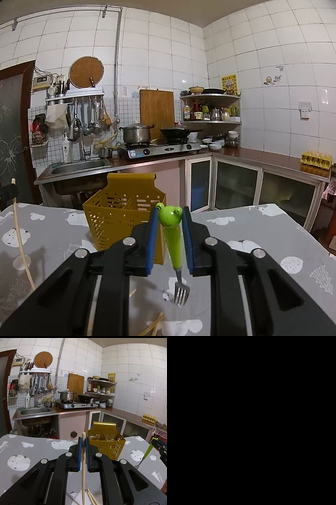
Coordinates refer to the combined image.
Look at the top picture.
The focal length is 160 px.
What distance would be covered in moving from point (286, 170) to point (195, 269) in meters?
1.151

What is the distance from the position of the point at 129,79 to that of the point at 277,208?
1.731 meters

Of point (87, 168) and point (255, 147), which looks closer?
point (87, 168)

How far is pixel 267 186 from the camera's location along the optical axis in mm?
1077

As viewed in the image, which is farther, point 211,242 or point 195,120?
point 195,120

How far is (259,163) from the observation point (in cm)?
107.8

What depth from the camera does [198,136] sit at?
2047mm

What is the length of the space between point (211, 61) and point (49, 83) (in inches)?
83.31

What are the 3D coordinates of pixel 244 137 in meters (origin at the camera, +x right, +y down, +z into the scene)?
(0.935, -0.375, 1.758)

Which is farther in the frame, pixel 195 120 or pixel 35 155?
pixel 195 120

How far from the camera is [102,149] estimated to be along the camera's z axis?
56.54 inches

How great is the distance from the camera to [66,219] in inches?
15.93

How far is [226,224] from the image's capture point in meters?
0.385

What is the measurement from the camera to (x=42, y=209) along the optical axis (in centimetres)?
44.4

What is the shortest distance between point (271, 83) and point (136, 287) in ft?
6.386

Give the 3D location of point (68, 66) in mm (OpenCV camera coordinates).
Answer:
(-1014, -1040, 1133)

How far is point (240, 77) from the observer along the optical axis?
5.231 ft

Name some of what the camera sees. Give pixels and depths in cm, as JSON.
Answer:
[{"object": "frog fork", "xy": [172, 240], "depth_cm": 12.7}]
